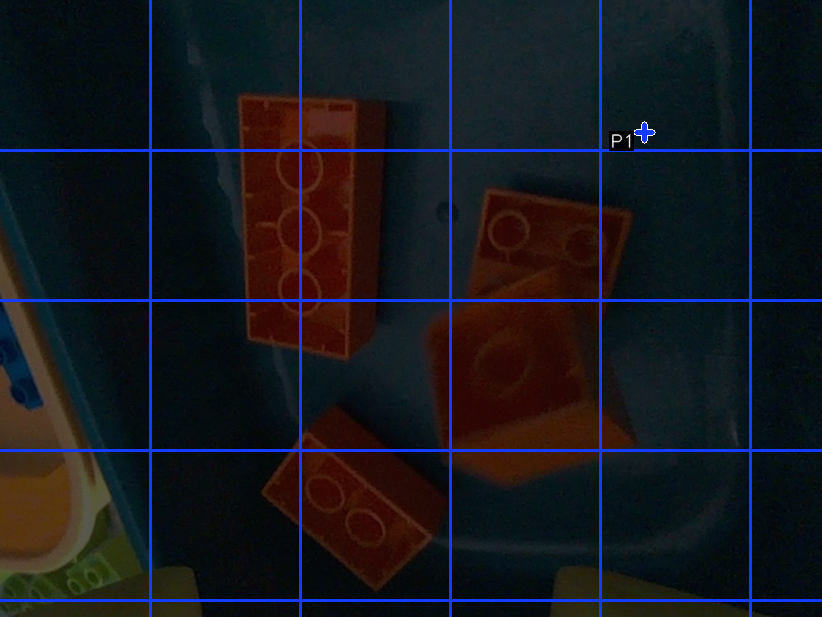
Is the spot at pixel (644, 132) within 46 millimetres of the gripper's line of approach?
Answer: No
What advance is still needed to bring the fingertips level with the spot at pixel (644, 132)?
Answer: 78 millimetres
